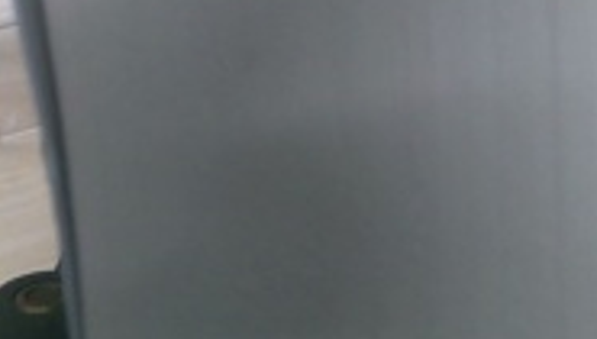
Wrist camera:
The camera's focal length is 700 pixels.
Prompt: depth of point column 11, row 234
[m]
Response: 0.286

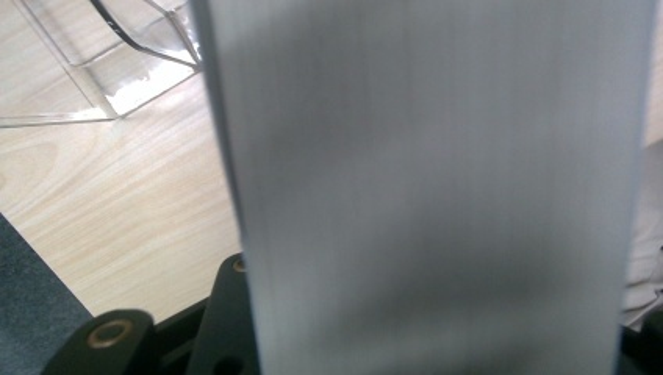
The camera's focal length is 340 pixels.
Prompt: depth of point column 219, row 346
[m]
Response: 0.061

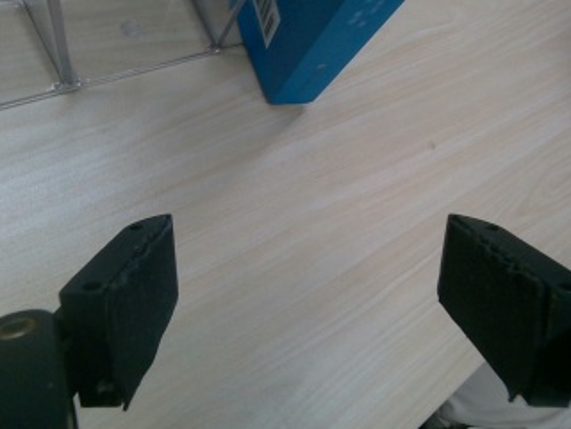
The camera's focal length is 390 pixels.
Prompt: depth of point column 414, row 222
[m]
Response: 0.259

